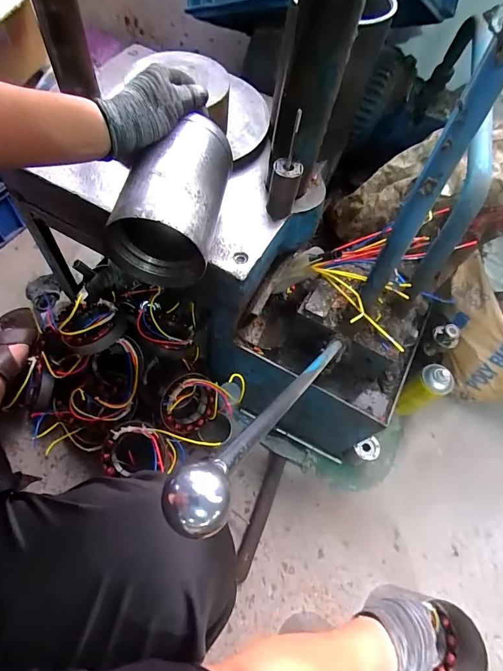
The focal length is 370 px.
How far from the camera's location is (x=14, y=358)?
742 mm

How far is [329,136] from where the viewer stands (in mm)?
568

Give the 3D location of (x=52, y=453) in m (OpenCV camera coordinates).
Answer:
(-0.421, 0.248, 0.751)

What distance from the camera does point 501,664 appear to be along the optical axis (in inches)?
27.22

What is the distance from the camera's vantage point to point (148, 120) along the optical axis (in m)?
0.399

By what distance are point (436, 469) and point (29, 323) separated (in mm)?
958

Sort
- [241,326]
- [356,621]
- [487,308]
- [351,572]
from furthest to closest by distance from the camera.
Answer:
[487,308]
[351,572]
[241,326]
[356,621]

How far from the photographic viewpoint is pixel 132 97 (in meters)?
0.390

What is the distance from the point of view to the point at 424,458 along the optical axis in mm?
855

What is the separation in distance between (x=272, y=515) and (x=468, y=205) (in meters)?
0.637

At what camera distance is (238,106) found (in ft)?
2.007

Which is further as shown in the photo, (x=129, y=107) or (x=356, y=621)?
(x=356, y=621)

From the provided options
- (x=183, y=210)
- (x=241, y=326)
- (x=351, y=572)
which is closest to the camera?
(x=183, y=210)

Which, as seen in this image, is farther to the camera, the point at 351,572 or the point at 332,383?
the point at 351,572

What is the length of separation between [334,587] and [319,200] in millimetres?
696

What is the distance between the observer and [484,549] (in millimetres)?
780

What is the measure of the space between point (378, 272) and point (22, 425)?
773mm

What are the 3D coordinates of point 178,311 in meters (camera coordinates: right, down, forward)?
(-0.162, -0.053, 0.801)

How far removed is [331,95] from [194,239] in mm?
247

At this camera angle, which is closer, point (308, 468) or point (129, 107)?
point (129, 107)

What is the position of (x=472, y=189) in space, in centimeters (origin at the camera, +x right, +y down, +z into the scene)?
(25.6, -17.1, 45.6)

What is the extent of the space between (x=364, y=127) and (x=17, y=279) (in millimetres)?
913

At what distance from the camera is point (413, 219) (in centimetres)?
42.4
